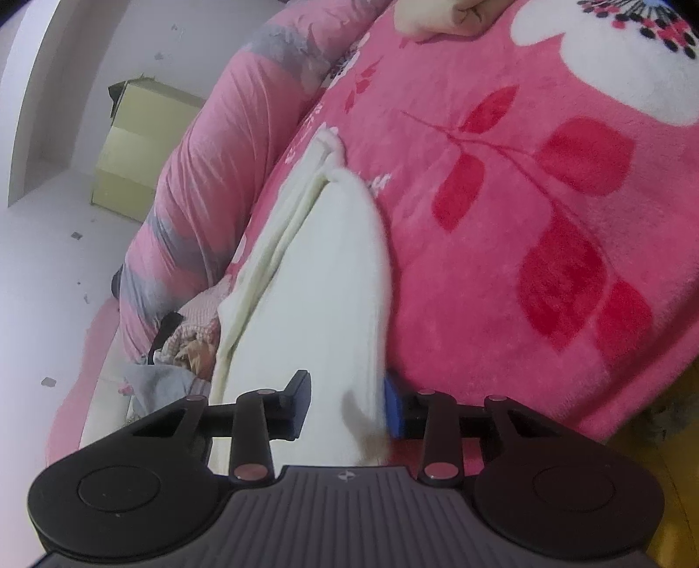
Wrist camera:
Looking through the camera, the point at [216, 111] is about 73cm away.
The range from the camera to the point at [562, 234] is 12cm.
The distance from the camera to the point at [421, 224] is 19cm.
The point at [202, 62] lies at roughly 187cm from the camera.
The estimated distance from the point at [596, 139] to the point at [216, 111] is 89cm.
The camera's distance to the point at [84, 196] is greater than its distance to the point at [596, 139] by 191cm.
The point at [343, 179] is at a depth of 33cm.
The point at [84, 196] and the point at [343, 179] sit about 290cm from each other.
